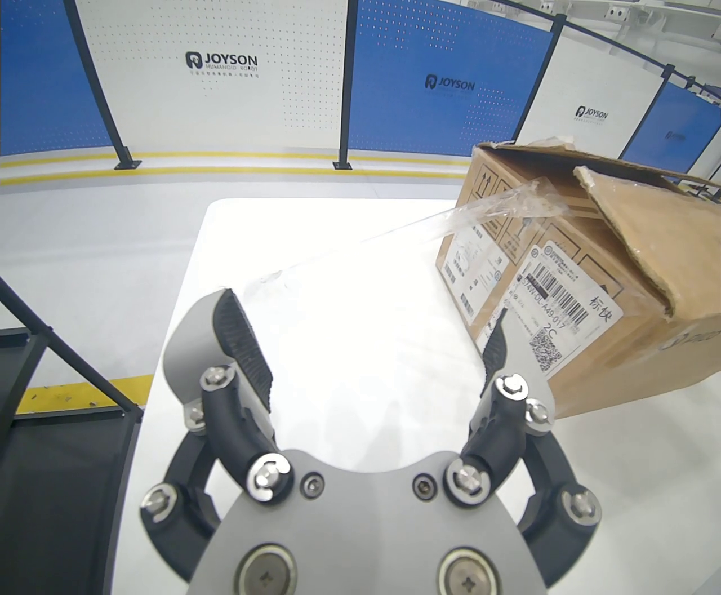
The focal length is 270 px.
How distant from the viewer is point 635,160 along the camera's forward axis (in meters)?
2.632

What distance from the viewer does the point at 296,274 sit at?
0.348m

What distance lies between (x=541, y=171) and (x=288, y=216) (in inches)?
13.93

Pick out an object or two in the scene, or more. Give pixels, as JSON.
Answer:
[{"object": "clear tape strip", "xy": [395, 231]}]

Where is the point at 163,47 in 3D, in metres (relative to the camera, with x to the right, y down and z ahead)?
(-1.189, -1.453, 1.420)

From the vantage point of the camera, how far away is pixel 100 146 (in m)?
1.685

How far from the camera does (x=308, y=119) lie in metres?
1.929

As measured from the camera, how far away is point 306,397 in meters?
0.242

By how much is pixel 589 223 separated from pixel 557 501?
0.192 meters

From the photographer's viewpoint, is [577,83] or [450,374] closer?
[450,374]

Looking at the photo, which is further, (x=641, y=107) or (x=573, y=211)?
(x=641, y=107)

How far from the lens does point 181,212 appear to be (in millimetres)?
1482

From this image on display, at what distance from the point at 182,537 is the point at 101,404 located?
927 millimetres

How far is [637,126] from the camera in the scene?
2326 mm

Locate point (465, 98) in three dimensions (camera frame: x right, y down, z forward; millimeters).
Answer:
(748, -1510, 1977)

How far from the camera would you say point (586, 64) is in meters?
1.871

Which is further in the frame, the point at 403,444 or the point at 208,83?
the point at 208,83

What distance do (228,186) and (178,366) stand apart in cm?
202.1
